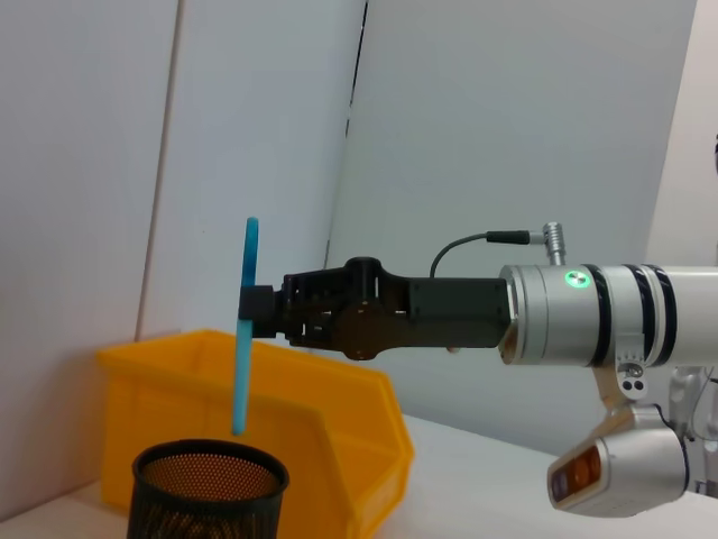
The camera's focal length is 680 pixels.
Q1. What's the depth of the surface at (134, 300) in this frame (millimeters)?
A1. 580 mm.

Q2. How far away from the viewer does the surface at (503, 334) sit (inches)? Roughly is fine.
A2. 15 in.

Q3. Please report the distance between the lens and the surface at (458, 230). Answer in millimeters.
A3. 900 mm.

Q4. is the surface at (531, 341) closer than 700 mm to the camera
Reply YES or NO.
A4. YES.

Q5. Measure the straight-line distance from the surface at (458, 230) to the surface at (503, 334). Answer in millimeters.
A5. 521 mm.

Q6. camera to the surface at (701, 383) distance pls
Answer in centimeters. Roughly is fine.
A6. 213 cm.

